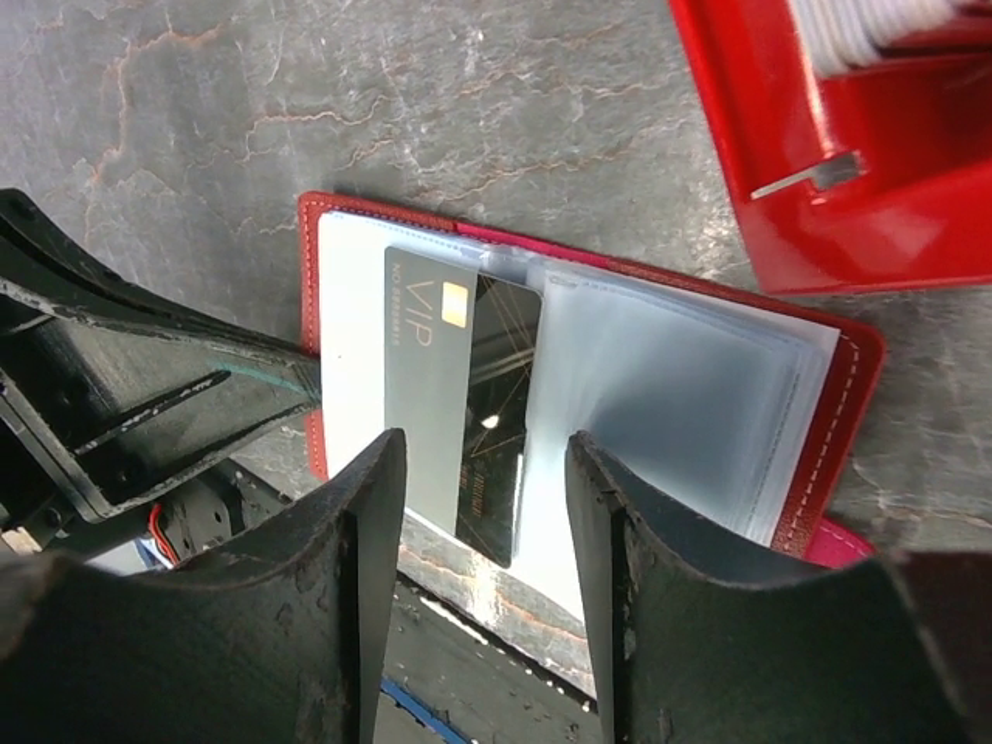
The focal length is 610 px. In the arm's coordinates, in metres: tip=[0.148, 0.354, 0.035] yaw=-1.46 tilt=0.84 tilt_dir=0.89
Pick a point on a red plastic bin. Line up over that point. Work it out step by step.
Red plastic bin: pixel (868, 233)
Spot straight below the gripper: (519, 427)
Offset right in the image ≈ 0.077 m
Offset up in the image ≈ 0.058 m
Image right, in the arm's axes = (cos(yaw), sin(yaw)) = (cos(-1.46), sin(-1.46)) = (0.111, -0.994)
Image up, in the arm's axes = (-sin(yaw), cos(yaw)) = (0.994, 0.111)
Move = offset right × image right + offset up × image up = 0.077 × (0.111, -0.994) + 0.058 × (0.994, 0.111) = (0.066, -0.070) m
New position = tip + move = (0.148, 0.354) + (0.066, -0.070) = (0.214, 0.284) m
Distance to move = √(0.066² + (-0.070)²) = 0.096 m
Lined up already (within 0.02 m)? 0.096 ≥ 0.02, so no
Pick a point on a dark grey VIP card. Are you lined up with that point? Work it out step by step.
Dark grey VIP card: pixel (458, 374)
Spot straight below the gripper: (519, 427)
Offset right in the image ≈ -0.019 m
Offset up in the image ≈ 0.011 m
Image right, in the arm's axes = (cos(yaw), sin(yaw)) = (cos(-1.46), sin(-1.46)) = (0.111, -0.994)
Image up, in the arm's axes = (-sin(yaw), cos(yaw)) = (0.994, 0.111)
Move = offset right × image right + offset up × image up = -0.019 × (0.111, -0.994) + 0.011 × (0.994, 0.111) = (0.009, 0.020) m
New position = tip + move = (0.148, 0.354) + (0.009, 0.020) = (0.157, 0.374) m
Distance to move = √(0.009² + 0.020²) = 0.022 m
Lined up (within 0.02 m)? 0.022 ≥ 0.02, so no
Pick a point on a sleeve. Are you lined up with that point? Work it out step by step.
Sleeve: pixel (682, 389)
Spot straight below the gripper: (519, 427)
Offset right in the image ≈ 0.042 m
Offset up in the image ≈ 0.018 m
Image right, in the arm's axes = (cos(yaw), sin(yaw)) = (cos(-1.46), sin(-1.46)) = (0.111, -0.994)
Image up, in the arm's axes = (-sin(yaw), cos(yaw)) = (0.994, 0.111)
Move = offset right × image right + offset up × image up = 0.042 × (0.111, -0.994) + 0.018 × (0.994, 0.111) = (0.023, -0.040) m
New position = tip + move = (0.148, 0.354) + (0.023, -0.040) = (0.171, 0.314) m
Distance to move = √(0.023² + (-0.040)²) = 0.046 m
Lined up (within 0.02 m)? 0.046 ≥ 0.02, so no
